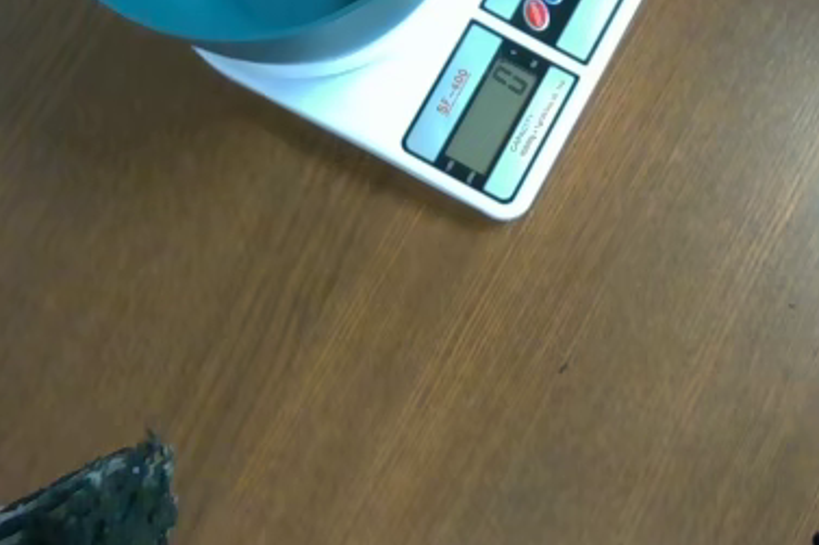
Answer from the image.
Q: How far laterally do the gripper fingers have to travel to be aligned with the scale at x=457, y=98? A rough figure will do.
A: I'd say 2 cm left.
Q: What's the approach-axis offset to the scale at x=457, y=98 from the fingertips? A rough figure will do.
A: About 24 cm along the axis.
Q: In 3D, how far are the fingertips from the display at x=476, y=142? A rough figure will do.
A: The fingertips are 23 cm from the display at x=476, y=142.
